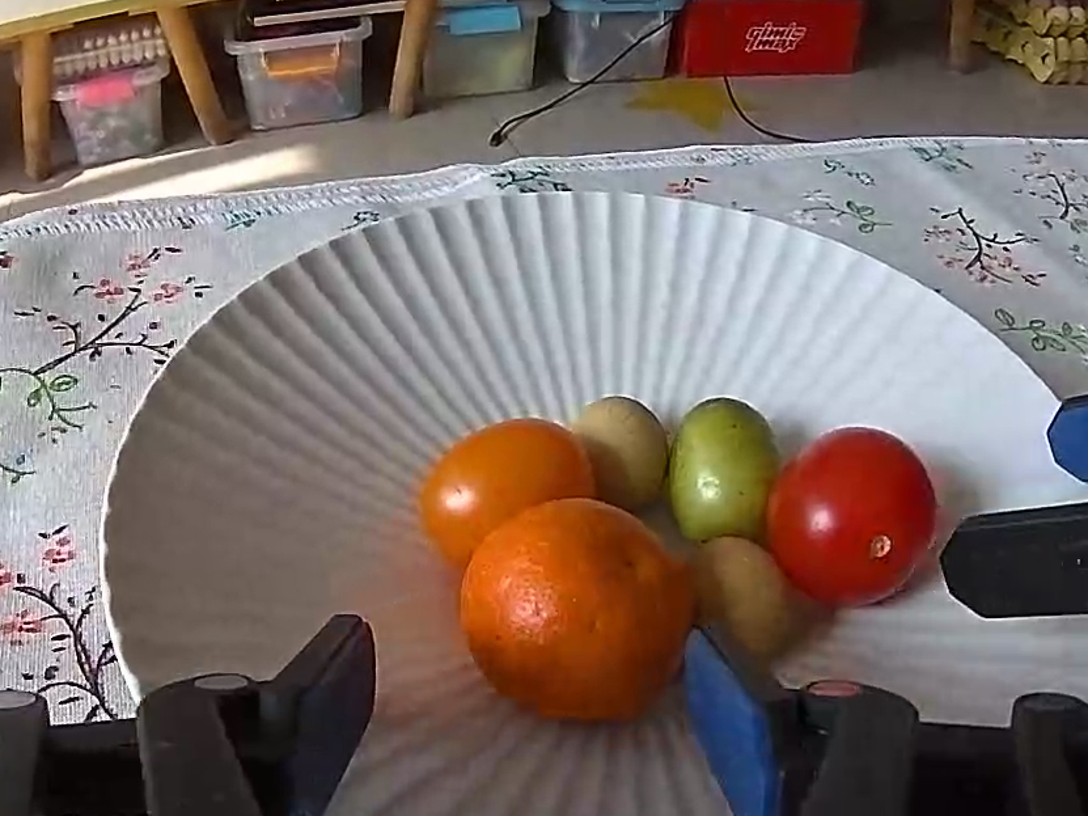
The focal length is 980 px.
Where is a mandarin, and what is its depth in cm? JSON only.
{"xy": [576, 612], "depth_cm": 16.1}
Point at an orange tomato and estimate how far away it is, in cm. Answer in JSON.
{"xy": [506, 485], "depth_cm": 19.1}
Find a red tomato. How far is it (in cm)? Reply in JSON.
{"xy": [854, 514], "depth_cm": 17.9}
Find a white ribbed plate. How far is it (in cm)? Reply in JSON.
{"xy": [324, 362], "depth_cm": 22.3}
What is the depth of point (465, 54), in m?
1.129
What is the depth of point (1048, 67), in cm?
135.0
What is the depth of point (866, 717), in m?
0.094
